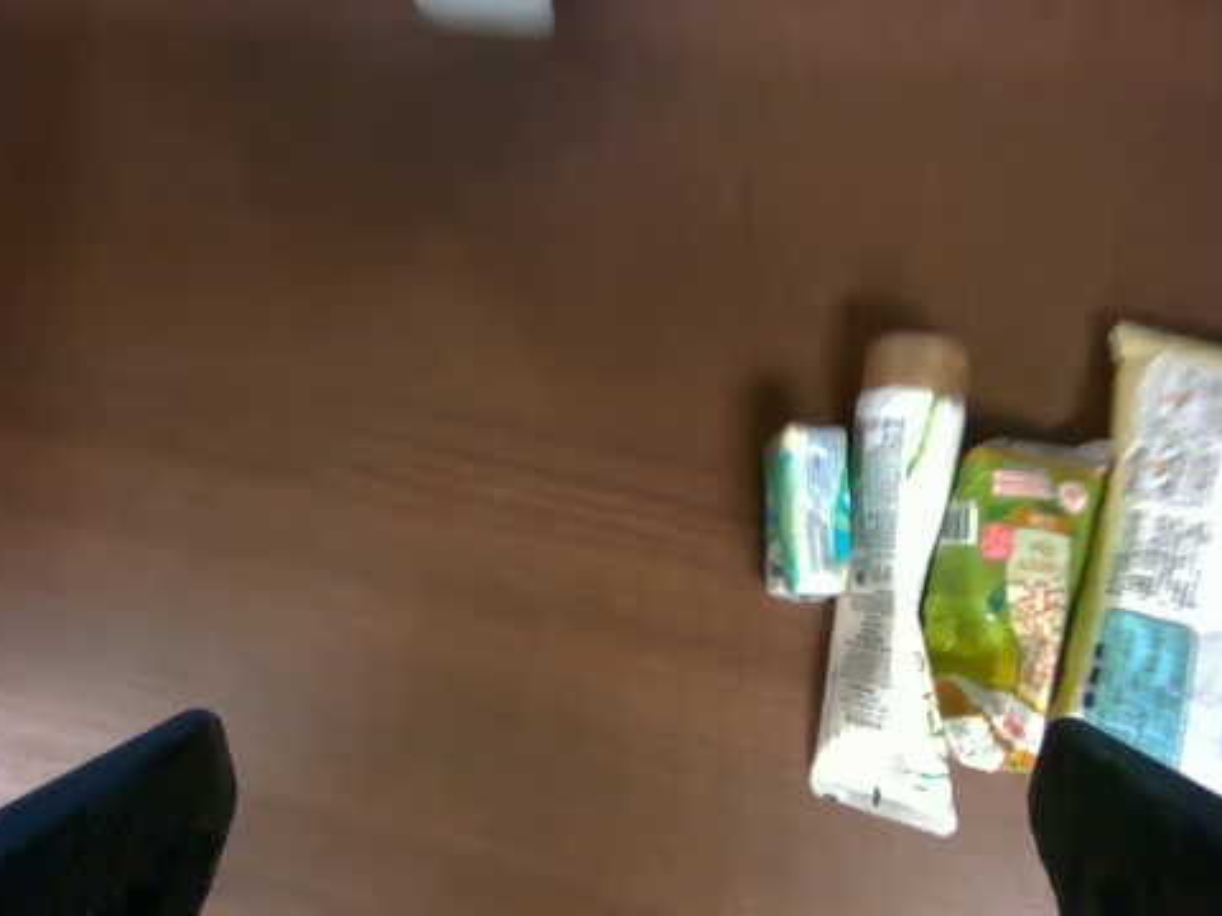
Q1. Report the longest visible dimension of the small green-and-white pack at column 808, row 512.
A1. 3.1 inches

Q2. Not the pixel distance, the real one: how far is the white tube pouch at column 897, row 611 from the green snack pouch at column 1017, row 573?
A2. 2.1 inches

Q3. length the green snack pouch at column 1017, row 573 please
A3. 5.6 inches

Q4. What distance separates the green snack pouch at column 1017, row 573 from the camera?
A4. 13.7 inches

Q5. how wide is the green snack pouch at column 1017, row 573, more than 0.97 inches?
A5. yep

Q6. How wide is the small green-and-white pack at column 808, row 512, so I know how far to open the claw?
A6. 1.5 inches

